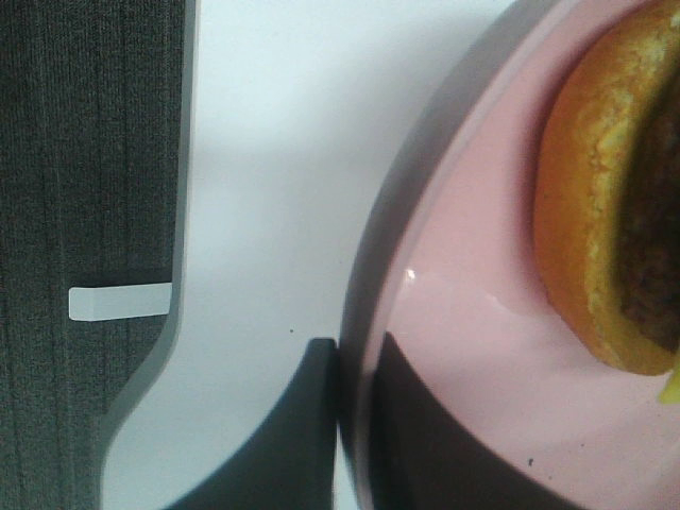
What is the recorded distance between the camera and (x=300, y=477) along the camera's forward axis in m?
0.066

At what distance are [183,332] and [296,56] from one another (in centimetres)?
10.8

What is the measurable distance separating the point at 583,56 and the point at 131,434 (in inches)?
7.63

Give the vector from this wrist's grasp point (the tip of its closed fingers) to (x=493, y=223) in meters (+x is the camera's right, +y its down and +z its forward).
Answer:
(0.036, -0.034, 0.006)

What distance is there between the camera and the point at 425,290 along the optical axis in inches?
4.80

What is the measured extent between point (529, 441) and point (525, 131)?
0.085 meters

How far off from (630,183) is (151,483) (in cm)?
20.1

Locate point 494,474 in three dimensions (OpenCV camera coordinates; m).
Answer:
(0.020, 0.031, 0.069)

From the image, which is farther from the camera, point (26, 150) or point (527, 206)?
point (26, 150)

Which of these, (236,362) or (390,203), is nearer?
(390,203)

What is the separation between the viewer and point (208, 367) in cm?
20.8

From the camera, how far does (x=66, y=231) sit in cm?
90.8

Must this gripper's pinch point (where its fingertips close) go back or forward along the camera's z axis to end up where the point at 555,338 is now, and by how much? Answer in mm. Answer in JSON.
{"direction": "forward", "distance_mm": 23}

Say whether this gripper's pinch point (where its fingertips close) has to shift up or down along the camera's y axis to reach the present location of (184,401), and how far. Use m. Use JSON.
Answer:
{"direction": "down", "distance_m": 0.033}

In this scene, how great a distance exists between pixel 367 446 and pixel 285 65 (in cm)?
13.8

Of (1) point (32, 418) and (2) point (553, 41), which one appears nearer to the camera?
(2) point (553, 41)

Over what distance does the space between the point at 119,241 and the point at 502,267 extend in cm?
92.3

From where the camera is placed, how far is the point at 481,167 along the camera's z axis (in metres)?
0.119

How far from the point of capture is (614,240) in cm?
11.8

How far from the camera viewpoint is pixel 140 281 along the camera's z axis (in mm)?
984

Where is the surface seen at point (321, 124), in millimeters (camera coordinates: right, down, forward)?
(-7, -41, 197)

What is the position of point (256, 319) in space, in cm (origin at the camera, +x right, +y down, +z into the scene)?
(-3.3, 3.3, 21.2)

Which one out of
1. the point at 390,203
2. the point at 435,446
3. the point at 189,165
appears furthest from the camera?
the point at 189,165

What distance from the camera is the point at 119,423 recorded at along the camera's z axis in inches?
7.89

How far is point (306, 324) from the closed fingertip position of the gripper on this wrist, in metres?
0.104

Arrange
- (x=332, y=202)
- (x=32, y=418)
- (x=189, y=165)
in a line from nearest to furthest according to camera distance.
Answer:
(x=189, y=165) → (x=332, y=202) → (x=32, y=418)

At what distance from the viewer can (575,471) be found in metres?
0.154
